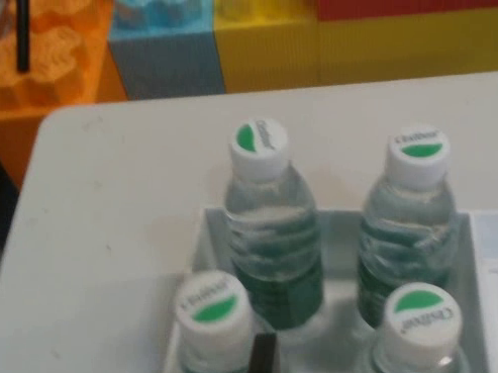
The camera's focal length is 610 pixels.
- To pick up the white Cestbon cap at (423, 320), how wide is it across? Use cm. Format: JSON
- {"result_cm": 3.3}
